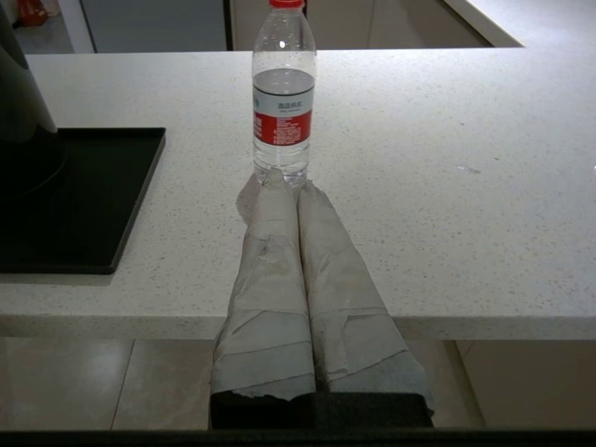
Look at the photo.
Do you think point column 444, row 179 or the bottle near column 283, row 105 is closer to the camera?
That would be the bottle near column 283, row 105.
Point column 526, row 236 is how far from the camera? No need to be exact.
I'd estimate 431 mm.
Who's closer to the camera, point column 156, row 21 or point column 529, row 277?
That would be point column 529, row 277.
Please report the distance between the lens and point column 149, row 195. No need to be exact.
The camera is 452 mm from point column 149, row 195.
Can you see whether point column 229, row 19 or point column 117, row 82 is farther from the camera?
Point column 229, row 19.
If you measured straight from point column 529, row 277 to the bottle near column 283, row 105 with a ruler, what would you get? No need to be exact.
It comes to 285 mm.
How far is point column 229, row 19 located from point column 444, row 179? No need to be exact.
I'd say 1557 mm.
